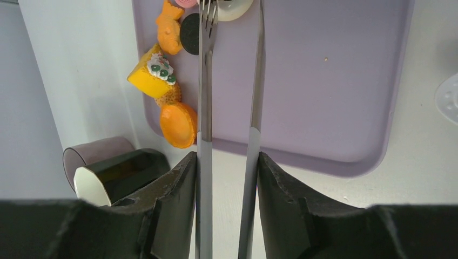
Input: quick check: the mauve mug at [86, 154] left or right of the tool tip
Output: Left
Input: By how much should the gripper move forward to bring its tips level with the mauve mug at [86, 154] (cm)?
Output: 11.1 cm
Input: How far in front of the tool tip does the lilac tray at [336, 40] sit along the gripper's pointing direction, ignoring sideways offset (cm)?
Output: 10.6 cm
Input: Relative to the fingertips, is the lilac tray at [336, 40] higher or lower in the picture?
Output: Higher
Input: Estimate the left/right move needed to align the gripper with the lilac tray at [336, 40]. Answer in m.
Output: 0.093 m to the right
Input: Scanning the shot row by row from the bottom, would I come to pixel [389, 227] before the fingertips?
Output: Yes
